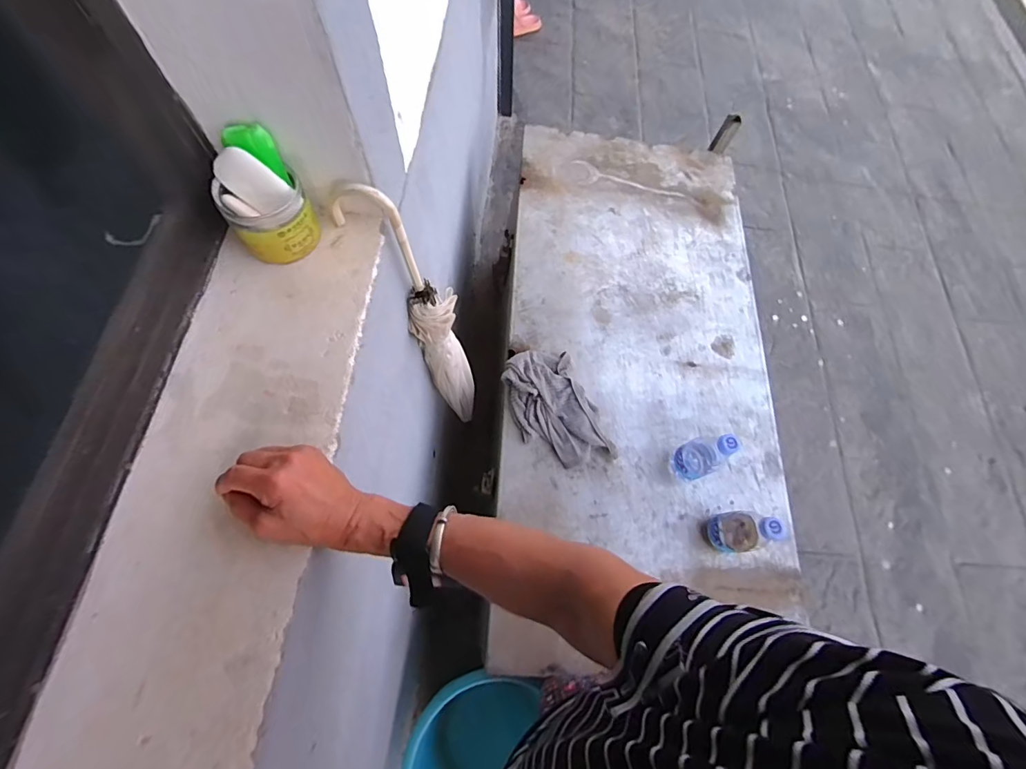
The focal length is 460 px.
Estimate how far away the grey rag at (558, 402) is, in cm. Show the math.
Edge pixels: (524, 350), (578, 467)
Real size ≈ 24.6 cm
Size in the image = √((578 - 524)² + (467 - 350)²) = 129 px
Distance from the camera = focal length × real size / size in the image = 460 × 24.6 / 129 = 87.7 cm
